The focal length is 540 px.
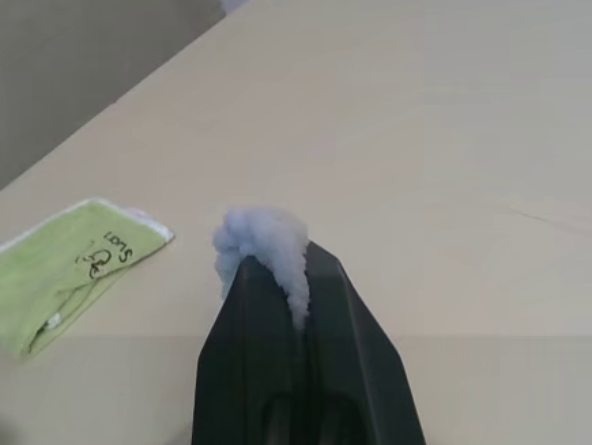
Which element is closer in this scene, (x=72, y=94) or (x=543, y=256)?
(x=543, y=256)

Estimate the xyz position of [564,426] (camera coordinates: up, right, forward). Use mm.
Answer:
(-113, 147, 309)

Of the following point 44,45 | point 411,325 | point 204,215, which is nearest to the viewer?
point 411,325

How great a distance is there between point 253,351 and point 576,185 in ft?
1.31

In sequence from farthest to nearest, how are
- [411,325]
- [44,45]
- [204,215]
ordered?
[44,45]
[204,215]
[411,325]

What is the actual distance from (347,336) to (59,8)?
3.601 feet

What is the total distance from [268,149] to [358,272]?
202 millimetres

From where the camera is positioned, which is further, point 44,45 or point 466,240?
point 44,45

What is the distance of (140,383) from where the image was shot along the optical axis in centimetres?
40.2

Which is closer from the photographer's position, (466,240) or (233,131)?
(466,240)

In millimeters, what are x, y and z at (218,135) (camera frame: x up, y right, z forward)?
(101, -90, 614)

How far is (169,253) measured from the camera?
1.624 feet

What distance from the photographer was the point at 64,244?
1.595 ft

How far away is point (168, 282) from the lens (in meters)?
0.47

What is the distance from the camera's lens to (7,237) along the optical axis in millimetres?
585

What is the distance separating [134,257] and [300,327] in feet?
1.35

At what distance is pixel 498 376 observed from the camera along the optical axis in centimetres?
33.7

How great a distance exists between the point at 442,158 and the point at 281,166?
154 mm

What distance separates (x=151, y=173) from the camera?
0.60 meters

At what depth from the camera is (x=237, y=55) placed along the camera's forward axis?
0.75 metres

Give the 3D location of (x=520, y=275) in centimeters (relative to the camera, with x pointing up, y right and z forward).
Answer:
(-3.6, 15.2, 38.1)

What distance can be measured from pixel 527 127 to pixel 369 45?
251 mm

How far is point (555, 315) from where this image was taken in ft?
1.16
